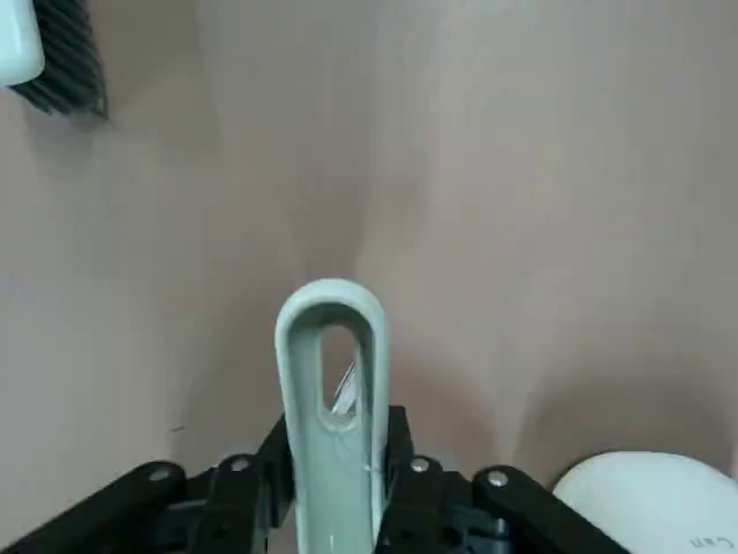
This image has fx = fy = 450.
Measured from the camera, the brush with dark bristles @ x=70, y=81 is 24.3 cm away.
